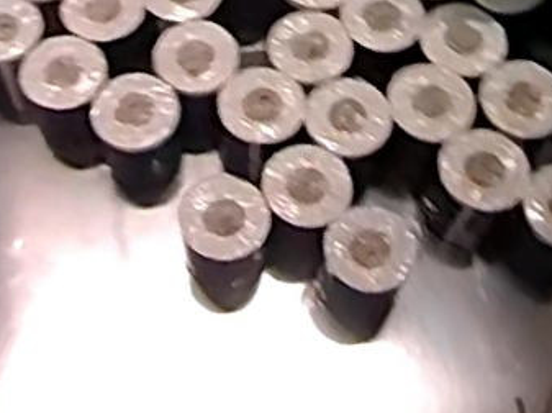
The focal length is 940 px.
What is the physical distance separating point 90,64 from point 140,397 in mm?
409

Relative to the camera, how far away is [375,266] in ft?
3.197

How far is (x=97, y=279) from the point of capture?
44.64 inches

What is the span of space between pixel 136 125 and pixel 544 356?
52.6 centimetres

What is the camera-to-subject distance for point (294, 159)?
1.016 meters

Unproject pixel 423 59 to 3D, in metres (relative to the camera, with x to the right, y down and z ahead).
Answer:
(0.166, -0.166, 1.087)

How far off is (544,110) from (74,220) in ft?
1.816

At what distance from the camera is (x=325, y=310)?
3.658ft

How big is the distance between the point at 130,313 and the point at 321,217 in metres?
0.298

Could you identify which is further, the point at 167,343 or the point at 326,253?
the point at 167,343

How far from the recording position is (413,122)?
1.042 meters

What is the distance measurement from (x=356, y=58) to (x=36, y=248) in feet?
1.448

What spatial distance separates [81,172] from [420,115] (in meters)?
0.408

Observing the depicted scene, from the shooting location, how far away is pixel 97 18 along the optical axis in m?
1.081

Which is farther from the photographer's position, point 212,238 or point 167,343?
point 167,343

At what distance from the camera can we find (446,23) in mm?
1105

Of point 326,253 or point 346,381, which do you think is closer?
point 326,253

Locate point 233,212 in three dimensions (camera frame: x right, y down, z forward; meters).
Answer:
(-0.046, 0.006, 0.995)

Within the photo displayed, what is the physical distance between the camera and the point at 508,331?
3.590 ft

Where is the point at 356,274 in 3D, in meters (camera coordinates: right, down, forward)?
(0.082, 0.070, 0.969)

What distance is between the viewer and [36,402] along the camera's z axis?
3.690 feet
